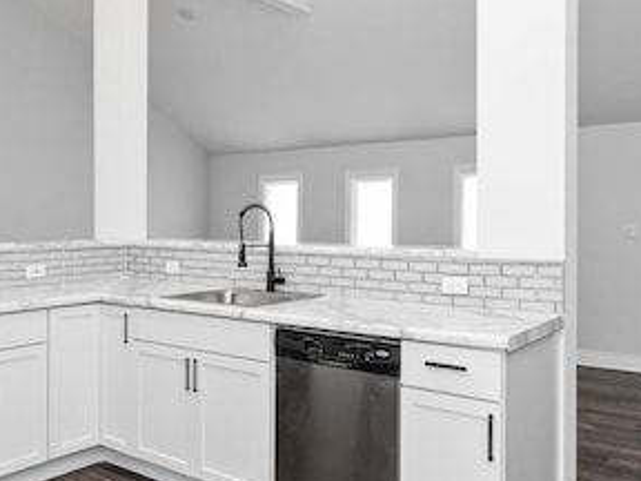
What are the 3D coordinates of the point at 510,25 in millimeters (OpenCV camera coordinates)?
(735, -831, 2682)

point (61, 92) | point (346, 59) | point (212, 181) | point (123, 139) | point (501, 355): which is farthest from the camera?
point (212, 181)

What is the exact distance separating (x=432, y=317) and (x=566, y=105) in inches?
36.7

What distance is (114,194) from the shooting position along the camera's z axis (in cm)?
433

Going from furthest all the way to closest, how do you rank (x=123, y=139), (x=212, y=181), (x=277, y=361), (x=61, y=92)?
(x=212, y=181)
(x=61, y=92)
(x=123, y=139)
(x=277, y=361)

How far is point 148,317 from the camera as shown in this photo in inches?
128

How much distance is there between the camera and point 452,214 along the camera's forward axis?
6.64m

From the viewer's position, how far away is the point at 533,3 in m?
2.64

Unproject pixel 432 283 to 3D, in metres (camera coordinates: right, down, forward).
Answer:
(0.48, 0.18, 2.98)

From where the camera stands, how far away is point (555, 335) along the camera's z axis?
2635mm

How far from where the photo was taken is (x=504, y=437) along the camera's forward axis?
2.20 m

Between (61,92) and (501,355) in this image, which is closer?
(501,355)

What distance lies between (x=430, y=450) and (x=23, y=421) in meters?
1.89

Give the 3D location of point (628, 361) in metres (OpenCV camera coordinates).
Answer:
(2.49, 0.97, 5.69)

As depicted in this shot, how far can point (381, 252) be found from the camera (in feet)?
10.4

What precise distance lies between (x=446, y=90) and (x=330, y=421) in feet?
13.0

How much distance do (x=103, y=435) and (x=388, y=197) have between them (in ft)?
14.2

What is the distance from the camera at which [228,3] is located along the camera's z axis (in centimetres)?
584

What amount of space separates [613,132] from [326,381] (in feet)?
13.8

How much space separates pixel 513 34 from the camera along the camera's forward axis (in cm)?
268

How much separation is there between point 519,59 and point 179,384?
1974 mm

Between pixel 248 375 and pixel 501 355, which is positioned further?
pixel 248 375

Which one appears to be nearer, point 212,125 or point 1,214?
point 1,214
